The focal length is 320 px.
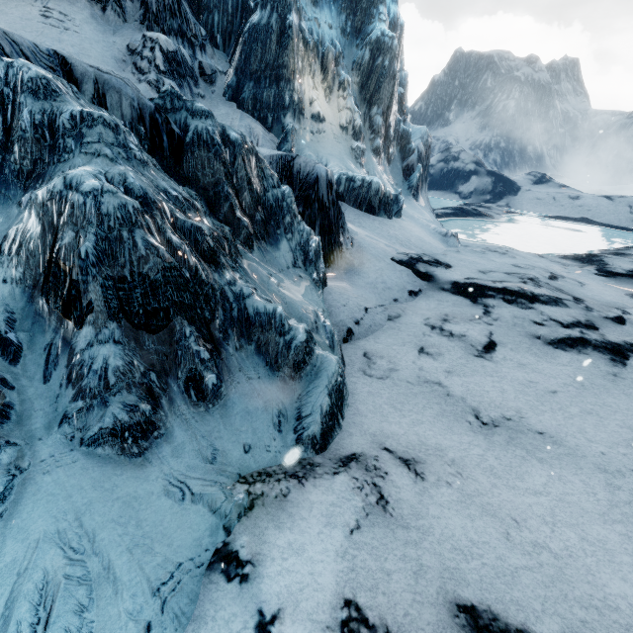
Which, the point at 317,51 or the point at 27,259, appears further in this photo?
the point at 317,51

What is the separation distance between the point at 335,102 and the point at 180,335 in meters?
16.4

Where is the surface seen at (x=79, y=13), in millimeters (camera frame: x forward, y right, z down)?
(11953, -8946, -11449)

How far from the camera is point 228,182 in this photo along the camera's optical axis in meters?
6.01

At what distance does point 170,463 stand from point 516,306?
9116 millimetres

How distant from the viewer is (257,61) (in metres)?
13.3

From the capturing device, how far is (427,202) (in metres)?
21.5

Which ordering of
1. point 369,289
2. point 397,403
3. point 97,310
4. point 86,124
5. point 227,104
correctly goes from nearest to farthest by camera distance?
point 97,310 → point 86,124 → point 397,403 → point 369,289 → point 227,104

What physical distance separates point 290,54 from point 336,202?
9.00m

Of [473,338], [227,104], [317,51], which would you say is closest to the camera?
[473,338]

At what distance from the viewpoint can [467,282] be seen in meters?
9.95

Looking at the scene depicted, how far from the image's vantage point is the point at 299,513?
11.2 feet

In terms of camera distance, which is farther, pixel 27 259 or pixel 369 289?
pixel 369 289

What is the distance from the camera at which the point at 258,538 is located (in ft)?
10.4

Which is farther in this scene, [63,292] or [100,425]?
[63,292]

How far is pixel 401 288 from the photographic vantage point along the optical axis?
9.43 meters

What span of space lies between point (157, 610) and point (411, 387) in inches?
179

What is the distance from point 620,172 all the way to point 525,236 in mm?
77448

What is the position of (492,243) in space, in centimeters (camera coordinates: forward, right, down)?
(1933, 1072, -444)

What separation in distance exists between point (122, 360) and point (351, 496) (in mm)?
2996

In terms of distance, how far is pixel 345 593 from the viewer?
2.82 meters

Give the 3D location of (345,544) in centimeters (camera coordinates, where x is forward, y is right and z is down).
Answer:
(320, 30, 231)

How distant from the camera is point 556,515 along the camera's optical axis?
3.88m
